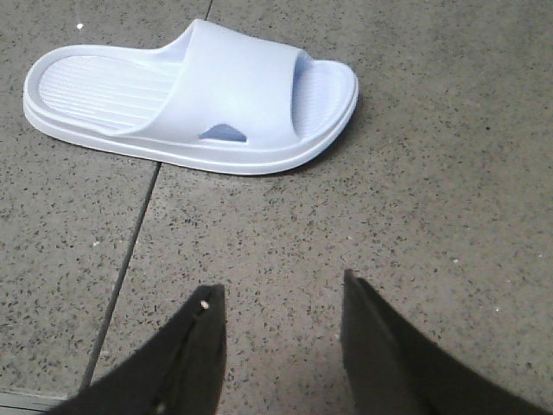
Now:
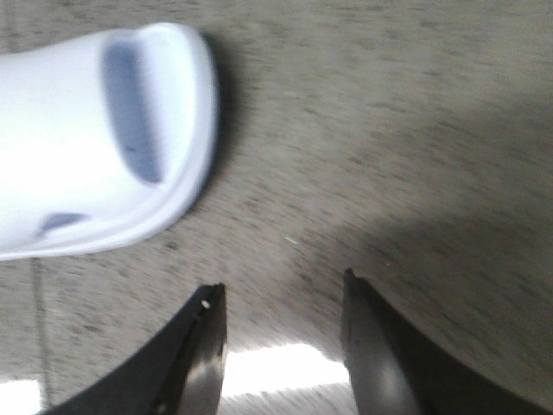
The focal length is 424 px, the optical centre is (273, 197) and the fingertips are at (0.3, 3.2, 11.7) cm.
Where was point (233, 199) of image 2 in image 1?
[333, 175]
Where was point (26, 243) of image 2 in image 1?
[183, 138]
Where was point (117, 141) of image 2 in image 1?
[290, 102]
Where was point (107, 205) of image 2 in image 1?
[262, 134]
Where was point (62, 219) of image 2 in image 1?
[225, 131]
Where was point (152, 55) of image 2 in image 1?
[317, 75]
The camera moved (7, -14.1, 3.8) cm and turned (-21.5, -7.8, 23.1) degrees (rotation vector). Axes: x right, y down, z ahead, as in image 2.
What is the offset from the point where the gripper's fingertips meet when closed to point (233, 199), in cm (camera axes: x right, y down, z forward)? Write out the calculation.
Same point in image 1: (333, 175)
Lens distortion: small
With the camera's turn undone = (333, 175) rotated by (21.5, 7.8, -23.1) degrees = (352, -34)
Disparity in y = -34 - 199 = -233 px
Pixels from centre = -34 - 197 = -231 px
Depth = (focal length × move down - pixels from centre × move ahead) / disparity = (424 × (-14.1) - (-231) × 3.8) / (-233) = (-5978.4 - (-877.8)) / (-233) = -5100.6 / (-233) = 21.9 cm
Right of the camera = (x - centre x) × depth / focal length = (233 - 273) × 21.9 / 424 = -2.1 cm
Down from the camera = (y - centre y) × depth / focal length = (199 - 197) × 21.9 / 424 = 0.1 cm
Offset = (right, down, depth) - fingertips = (-2.1, 0.1, 21.9) - (0.3, 3.2, 11.7) = (-2.4, -3.1, 10.2) cm
Between the fingers? no
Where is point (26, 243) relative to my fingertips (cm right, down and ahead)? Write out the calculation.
Same point in image 1: (183, 138)
Lens distortion: small
With the camera's turn undone = (183, 138) rotated by (21.5, 7.8, -23.1) degrees = (183, 1)
Disparity in y = 1 - 243 = -242 px
Pixels from centre = 1 - 197 = -196 px
Depth = (focal length × move down - pixels from centre × move ahead) / disparity = (424 × (-14.1) - (-196) × 3.8) / (-242) = (-5978.4 - (-744.8)) / (-242) = -5233.6 / (-242) = 21.6 cm
Right of the camera ≈ -12.4 cm
Down from the camera ≈ 2.3 cm
Offset = (right, down, depth) - fingertips = (-12.4, 2.3, 21.6) - (0.3, 3.2, 11.7) = (-12.7, -0.9, 9.9) cm
Between the fingers? no
